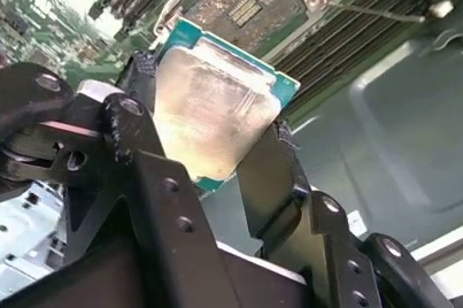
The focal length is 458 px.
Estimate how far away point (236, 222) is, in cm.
31.9
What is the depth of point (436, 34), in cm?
28.5
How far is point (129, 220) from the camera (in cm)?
8.9
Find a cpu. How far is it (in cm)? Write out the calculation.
Location: (215, 102)
Endpoints: (154, 74), (256, 140)
Size in pixels = sqrt((256 - 154)^2 + (140 - 74)^2) = 121 px
True size: about 4.1 cm
Depth = focal length * true size / size in pixels = 458 * 4.1 / 121 = 15.5 cm
